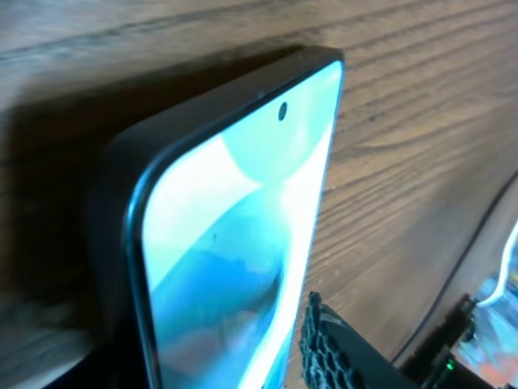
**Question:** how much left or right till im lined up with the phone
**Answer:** Left by 0.4 cm.

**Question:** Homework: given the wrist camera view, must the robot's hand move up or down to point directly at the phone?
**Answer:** Up.

